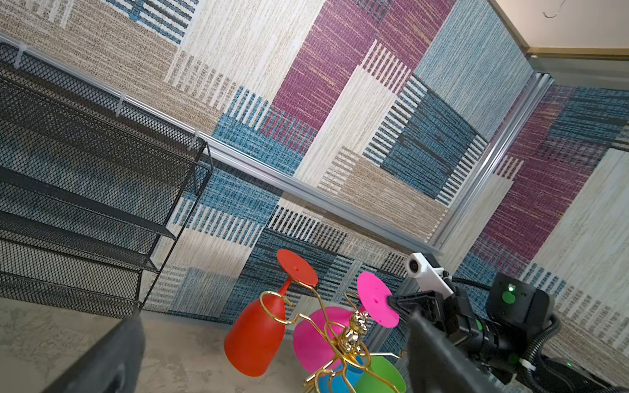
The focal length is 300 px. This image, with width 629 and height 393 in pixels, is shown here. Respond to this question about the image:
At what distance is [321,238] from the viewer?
32.42 inches

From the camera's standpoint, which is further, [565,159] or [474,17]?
[565,159]

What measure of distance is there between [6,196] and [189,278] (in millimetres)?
377

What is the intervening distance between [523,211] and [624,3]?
2.074 meters

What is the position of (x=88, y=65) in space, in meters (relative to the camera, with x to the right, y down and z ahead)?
(-0.371, -0.201, 0.425)

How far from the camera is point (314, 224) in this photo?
0.792 meters

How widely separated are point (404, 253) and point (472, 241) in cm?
19.1

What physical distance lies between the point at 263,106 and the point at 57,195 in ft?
1.271

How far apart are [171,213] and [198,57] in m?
0.281

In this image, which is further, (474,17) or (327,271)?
(327,271)

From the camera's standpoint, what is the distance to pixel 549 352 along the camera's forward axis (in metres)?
0.774

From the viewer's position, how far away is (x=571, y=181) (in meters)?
0.821

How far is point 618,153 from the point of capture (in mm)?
773

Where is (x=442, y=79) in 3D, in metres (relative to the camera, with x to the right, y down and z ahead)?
(0.312, -0.275, 0.763)

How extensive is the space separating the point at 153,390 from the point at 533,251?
0.901 m

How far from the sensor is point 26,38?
0.374 metres

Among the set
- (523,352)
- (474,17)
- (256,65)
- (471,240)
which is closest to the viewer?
(523,352)

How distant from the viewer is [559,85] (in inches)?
35.38

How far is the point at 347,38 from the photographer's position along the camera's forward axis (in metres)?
0.600

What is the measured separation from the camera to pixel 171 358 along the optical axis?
1.897ft

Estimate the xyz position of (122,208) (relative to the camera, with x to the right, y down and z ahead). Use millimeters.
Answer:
(-374, 22, 537)

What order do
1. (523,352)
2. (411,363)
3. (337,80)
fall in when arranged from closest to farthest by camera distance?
(411,363)
(523,352)
(337,80)

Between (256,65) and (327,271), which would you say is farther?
(327,271)
